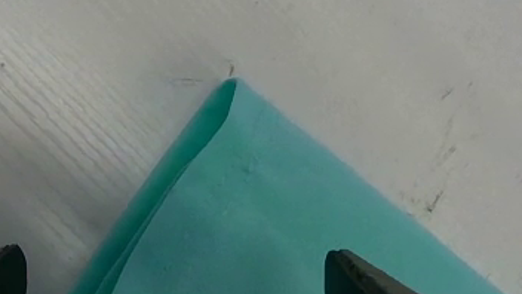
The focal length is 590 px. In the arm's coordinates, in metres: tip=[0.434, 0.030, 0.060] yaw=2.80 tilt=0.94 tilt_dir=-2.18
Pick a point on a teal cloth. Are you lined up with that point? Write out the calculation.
Teal cloth: at (214, 275)
Spot straight below the gripper: (139, 246)
Error right in the picture ~ 0.025 m
Error up in the picture ~ -0.009 m
Picture right, in the arm's axes = (cos(yaw), sin(yaw)) = (cos(2.80), sin(2.80)) = (-0.942, 0.335)
Picture up, in the arm's axes = (-sin(yaw), cos(yaw)) = (-0.335, -0.942)
Move = error right * picture right + error up * picture up = 0.025 * (-0.942, 0.335) + (-0.009) * (-0.335, -0.942) = (-0.021, 0.017) m
New position = tip + move = (0.434, 0.030) + (-0.021, 0.017) = (0.413, 0.047) m
Length of the move = sqrt((-0.021)**2 + 0.017**2) = 0.027 m
Lined up (within 0.02 m)? 0.027 >= 0.02, so no
